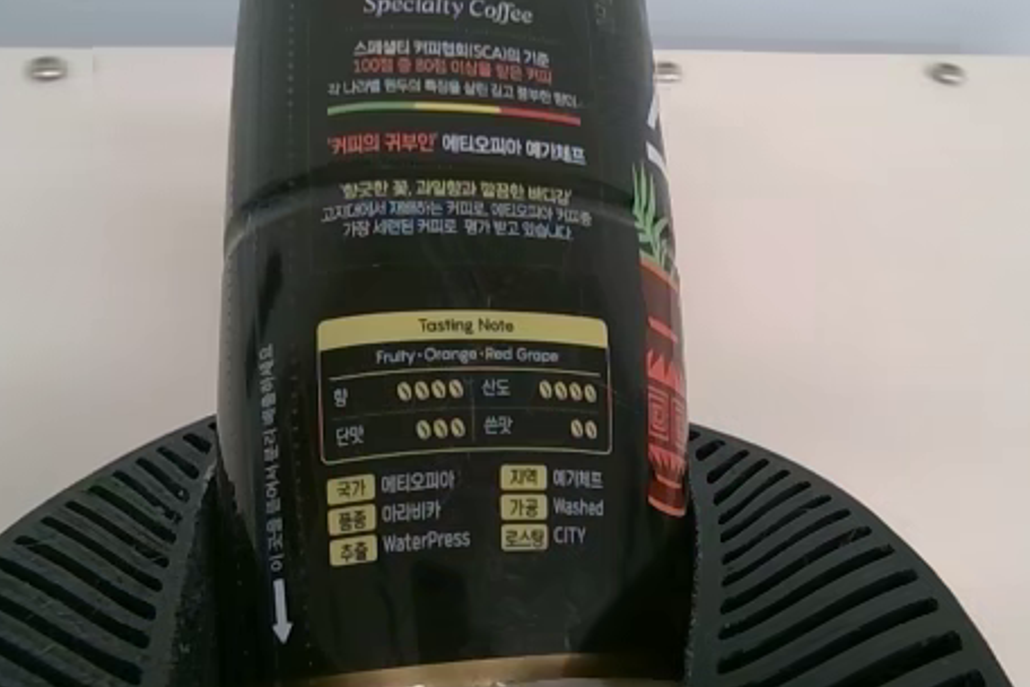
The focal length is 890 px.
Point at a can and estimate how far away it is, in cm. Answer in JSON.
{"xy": [452, 378], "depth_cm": 9.4}
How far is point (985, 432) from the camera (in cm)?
29.1
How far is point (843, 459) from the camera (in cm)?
27.7
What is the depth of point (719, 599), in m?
0.09
